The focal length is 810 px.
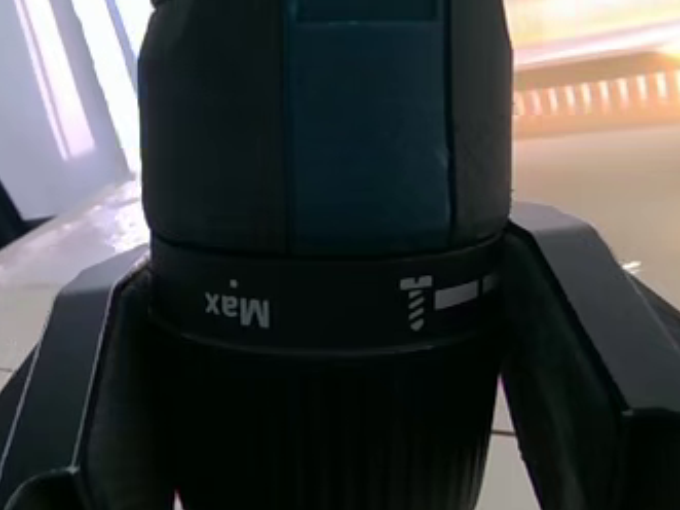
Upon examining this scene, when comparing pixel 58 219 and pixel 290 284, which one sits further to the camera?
pixel 58 219

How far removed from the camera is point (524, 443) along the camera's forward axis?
0.276ft

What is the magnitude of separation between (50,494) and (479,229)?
4.3 centimetres

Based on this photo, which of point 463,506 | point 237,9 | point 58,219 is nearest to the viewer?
point 237,9

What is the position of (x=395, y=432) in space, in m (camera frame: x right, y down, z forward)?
(0.005, 0.017, 0.078)

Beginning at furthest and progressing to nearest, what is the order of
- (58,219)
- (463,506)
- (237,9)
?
(58,219)
(463,506)
(237,9)

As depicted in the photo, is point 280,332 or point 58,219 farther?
point 58,219

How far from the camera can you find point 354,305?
0.072 metres

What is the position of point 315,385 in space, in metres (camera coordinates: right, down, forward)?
(-0.002, 0.012, 0.074)

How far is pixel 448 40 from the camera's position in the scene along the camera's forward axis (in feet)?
0.225

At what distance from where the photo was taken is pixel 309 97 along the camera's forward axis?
6.7 cm

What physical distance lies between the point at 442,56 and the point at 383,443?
0.036 metres

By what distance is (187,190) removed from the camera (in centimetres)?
7.3

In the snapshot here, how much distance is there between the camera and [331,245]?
0.230ft

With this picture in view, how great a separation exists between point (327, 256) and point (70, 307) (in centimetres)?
2.7

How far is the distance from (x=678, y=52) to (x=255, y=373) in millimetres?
420

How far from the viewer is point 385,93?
0.068m

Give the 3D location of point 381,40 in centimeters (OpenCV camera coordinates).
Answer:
(0.3, -1.8, 6.7)

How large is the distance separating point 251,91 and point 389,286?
0.021m

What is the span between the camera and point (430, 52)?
0.068 metres

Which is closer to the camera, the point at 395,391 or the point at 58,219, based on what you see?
the point at 395,391

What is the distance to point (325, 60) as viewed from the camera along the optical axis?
6.6cm
